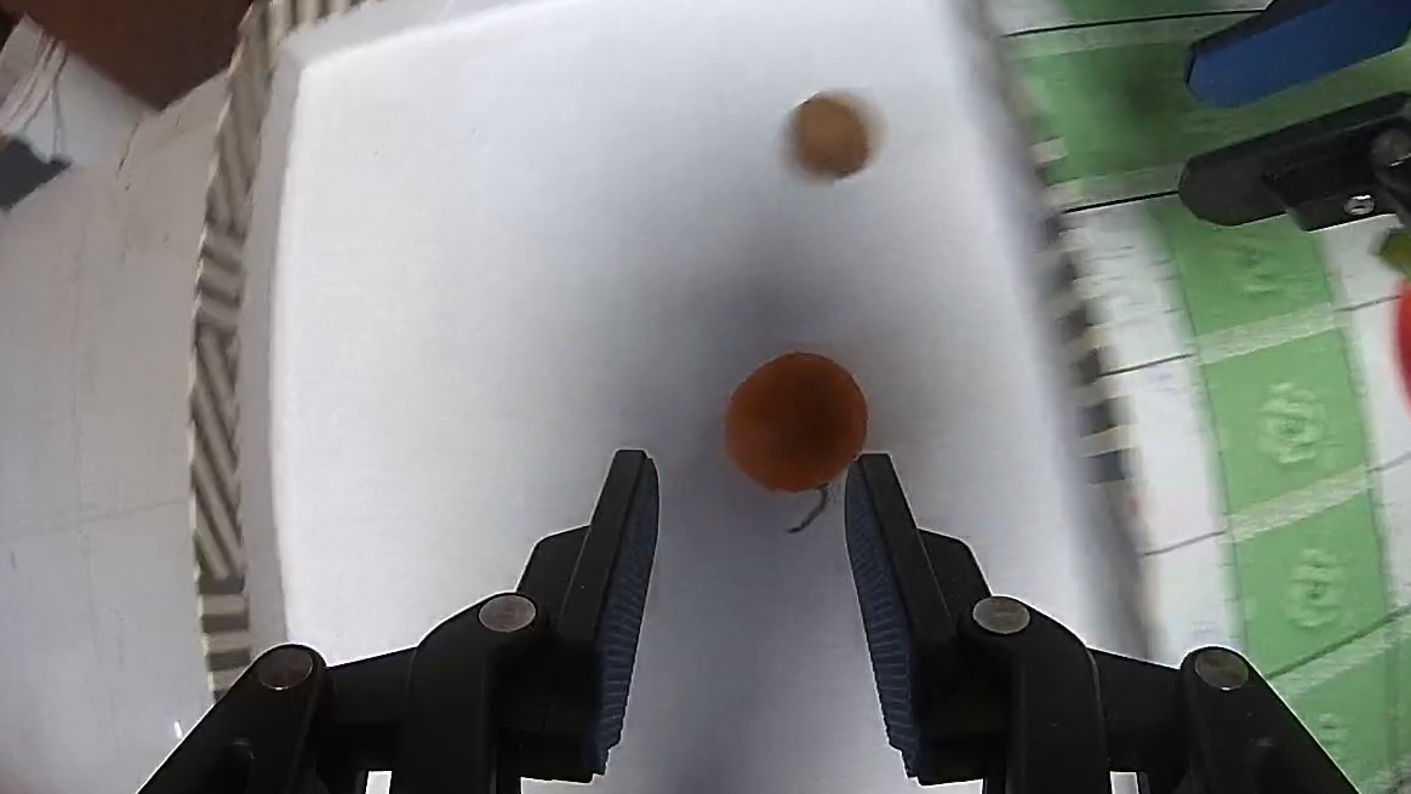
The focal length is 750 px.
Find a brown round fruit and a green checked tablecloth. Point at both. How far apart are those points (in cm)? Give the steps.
Brown round fruit: at (832, 132), depth ≈ 18.4 cm
Green checked tablecloth: at (1301, 428), depth ≈ 16.7 cm
Gap across the image ≈ 15.6 cm
Depth gap = 18.4 − 16.7 = 1.7 cm
Straight-line distance = √(gap across the image² + depth gap²) = √(15.6² + 1.7²) = 15.7 cm
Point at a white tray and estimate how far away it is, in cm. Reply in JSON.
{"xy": [392, 234], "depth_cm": 20.7}
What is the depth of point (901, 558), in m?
0.09
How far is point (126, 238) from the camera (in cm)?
119.1
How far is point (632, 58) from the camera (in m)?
0.22
